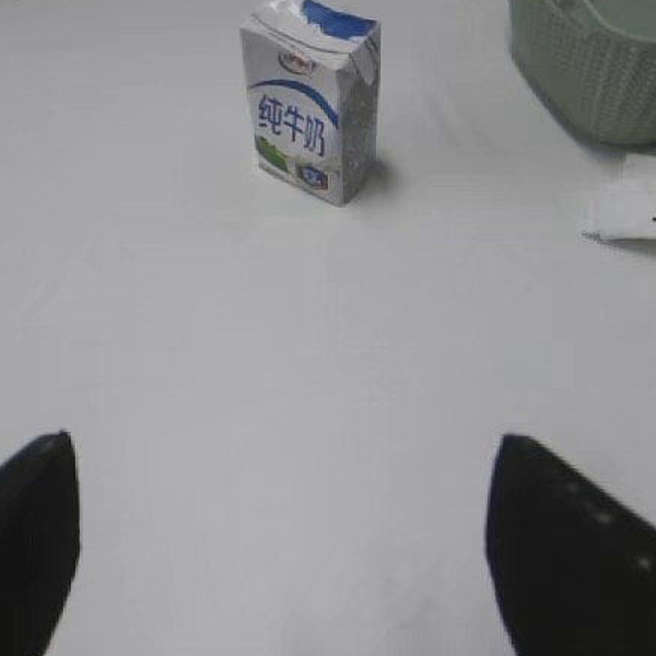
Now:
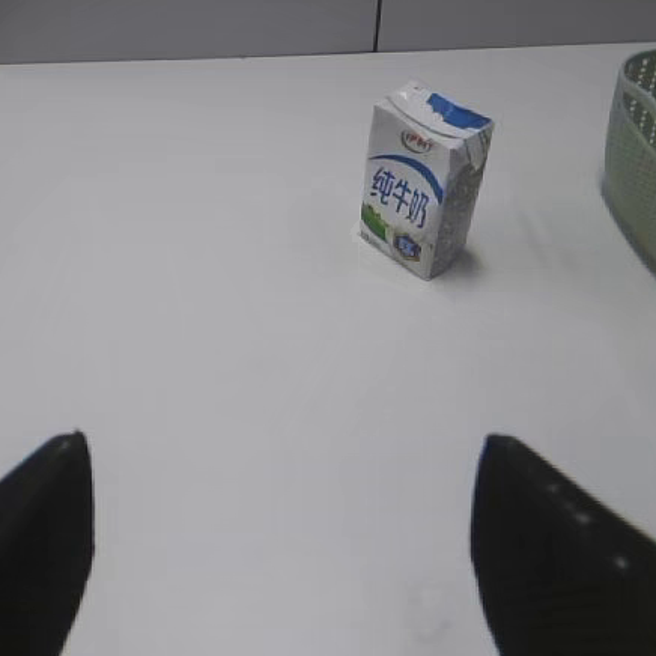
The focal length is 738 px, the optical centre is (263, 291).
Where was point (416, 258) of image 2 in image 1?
[324, 186]
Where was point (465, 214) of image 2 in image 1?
[368, 129]
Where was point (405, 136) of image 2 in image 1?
[283, 57]
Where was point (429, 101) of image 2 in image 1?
[303, 10]
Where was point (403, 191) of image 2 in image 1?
[295, 118]
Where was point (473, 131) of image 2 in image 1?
[358, 41]
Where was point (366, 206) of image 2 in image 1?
[258, 138]
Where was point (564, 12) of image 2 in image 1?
out of view
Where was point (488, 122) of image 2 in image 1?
[373, 26]
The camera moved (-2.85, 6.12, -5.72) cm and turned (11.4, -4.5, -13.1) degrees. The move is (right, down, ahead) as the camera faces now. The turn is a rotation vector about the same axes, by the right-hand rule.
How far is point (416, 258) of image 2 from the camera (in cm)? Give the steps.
In image 1: (324, 186)
Lens distortion: small
With the camera's turn undone = (324, 186) rotated by (-11.4, 4.5, 13.1) degrees = (388, 355)
Disparity in y = 355 - 258 = 97 px
Pixels from centre = 355 - 291 = 64 px
Depth = (focal length * move down - pixels from centre * move ahead) / disparity = (738 * 6.12 - 64 * (-5.72)) / 97 = (4516.56 - (-366.08)) / 97 = 4882.64 / 97 = 50.3 cm
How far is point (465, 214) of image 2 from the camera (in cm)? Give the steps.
In image 1: (368, 129)
Lens distortion: small
With the camera's turn undone = (368, 129) rotated by (-11.4, 4.5, 13.1) degrees = (442, 310)
Disparity in y = 310 - 214 = 96 px
Pixels from centre = 310 - 291 = 19 px
Depth = (focal length * move down - pixels from centre * move ahead) / disparity = (738 * 6.12 - 19 * (-5.72)) / 96 = (4516.56 - (-108.68)) / 96 = 4625.24 / 96 = 48.2 cm
